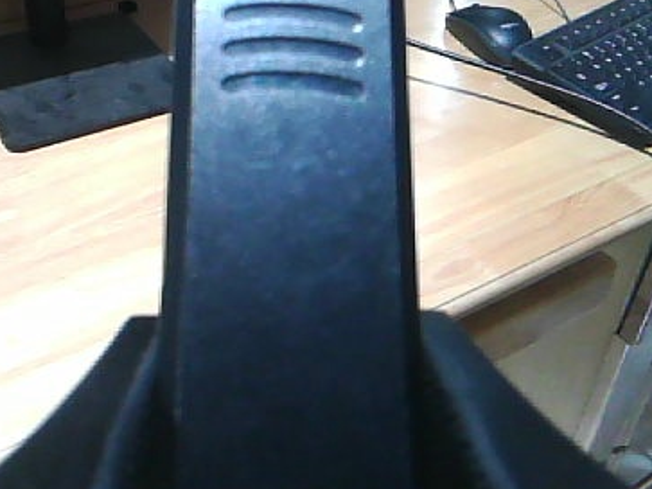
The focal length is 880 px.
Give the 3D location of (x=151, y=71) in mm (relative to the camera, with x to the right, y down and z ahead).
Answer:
(-162, -160, 798)

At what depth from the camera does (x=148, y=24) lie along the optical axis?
2.898 ft

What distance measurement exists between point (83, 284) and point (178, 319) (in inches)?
20.19

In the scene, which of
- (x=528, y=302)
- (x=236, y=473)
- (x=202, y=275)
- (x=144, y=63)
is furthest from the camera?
(x=144, y=63)

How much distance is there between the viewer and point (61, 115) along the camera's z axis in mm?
735

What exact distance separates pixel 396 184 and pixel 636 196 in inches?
26.35

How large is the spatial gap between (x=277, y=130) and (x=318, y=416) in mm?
36

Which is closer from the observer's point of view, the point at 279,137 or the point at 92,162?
the point at 279,137

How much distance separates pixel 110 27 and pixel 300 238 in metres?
0.807

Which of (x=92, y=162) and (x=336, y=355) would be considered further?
(x=92, y=162)

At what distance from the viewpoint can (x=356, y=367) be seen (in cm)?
9.8

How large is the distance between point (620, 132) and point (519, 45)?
0.128 metres

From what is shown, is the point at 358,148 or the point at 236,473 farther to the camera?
the point at 358,148

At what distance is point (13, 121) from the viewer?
723 mm

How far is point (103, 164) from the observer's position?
2.282 ft

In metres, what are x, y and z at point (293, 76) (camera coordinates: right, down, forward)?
(-0.004, -0.022, 0.113)

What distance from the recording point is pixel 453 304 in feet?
2.024

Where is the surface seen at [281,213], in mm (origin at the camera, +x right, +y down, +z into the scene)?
(-5, -4, 106)

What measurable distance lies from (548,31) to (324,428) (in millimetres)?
916

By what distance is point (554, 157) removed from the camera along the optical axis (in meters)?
0.763

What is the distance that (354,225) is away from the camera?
10.7cm

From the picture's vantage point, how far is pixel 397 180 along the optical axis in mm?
110

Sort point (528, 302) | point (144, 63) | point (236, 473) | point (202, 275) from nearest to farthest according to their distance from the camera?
1. point (236, 473)
2. point (202, 275)
3. point (528, 302)
4. point (144, 63)
